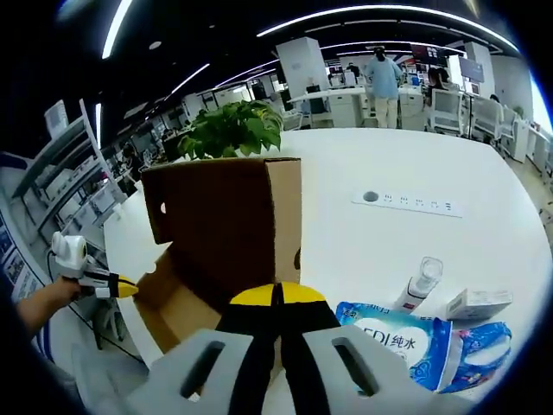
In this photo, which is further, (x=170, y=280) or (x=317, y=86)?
(x=317, y=86)

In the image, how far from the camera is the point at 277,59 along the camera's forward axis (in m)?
4.416

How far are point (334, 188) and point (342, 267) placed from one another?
24.2 cm

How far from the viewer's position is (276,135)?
0.591 meters

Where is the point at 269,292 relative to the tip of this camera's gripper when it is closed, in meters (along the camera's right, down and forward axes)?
(-0.016, -0.005, -0.032)

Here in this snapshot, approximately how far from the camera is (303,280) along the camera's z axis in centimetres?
29.2

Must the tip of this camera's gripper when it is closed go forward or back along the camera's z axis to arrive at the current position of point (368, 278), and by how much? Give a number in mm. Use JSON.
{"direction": "forward", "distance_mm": 127}

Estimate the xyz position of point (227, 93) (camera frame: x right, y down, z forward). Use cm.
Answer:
(-165.5, -366.7, 510.1)

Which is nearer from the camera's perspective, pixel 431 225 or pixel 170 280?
pixel 431 225

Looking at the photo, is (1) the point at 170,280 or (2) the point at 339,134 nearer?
(1) the point at 170,280

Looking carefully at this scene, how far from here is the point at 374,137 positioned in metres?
0.682

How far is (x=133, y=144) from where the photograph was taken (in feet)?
14.397

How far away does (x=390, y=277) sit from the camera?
24.0 cm

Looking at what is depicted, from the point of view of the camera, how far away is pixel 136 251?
0.506 meters

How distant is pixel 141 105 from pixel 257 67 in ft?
13.240

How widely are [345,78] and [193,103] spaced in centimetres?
486.9

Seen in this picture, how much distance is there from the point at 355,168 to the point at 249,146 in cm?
34.0

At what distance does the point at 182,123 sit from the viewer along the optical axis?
17.247 feet

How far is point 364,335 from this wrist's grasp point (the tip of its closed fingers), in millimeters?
80

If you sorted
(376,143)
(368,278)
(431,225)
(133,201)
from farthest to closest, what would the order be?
(133,201) > (376,143) > (431,225) > (368,278)

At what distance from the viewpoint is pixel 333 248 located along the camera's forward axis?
1.071ft

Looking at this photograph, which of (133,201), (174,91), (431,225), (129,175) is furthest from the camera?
(174,91)

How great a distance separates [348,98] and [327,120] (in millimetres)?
1401

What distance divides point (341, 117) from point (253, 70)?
160.18 inches

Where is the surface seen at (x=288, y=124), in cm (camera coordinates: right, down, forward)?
(16.7, -126.2, 267.8)

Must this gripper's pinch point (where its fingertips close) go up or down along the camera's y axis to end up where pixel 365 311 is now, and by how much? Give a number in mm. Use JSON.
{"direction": "down", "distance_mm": 83}

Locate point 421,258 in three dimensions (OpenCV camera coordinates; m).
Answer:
(0.255, 0.096, 0.239)
